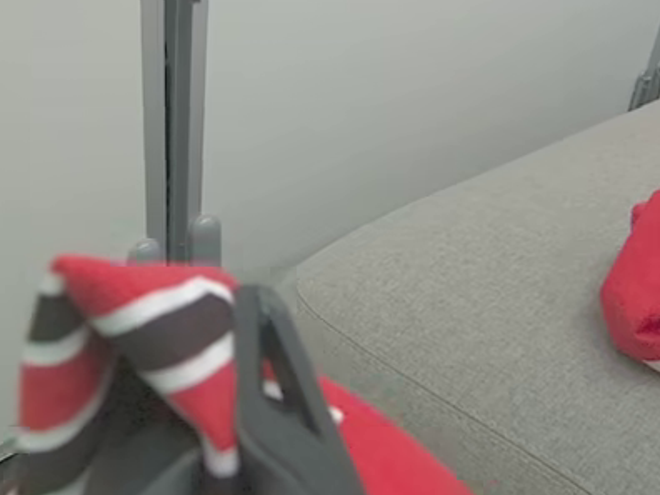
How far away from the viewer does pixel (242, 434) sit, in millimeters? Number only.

75

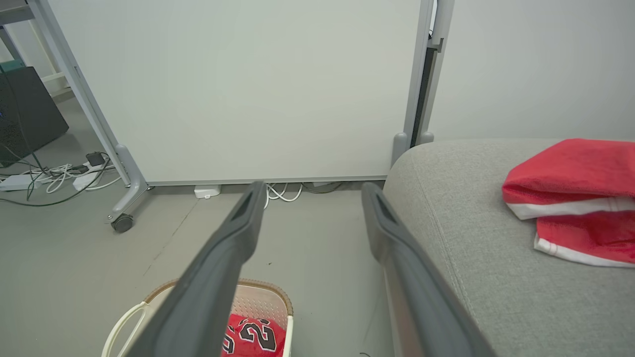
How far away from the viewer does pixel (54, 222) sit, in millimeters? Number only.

873

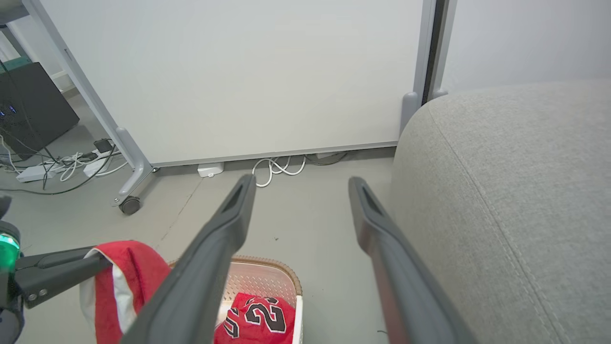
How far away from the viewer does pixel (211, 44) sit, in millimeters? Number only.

604

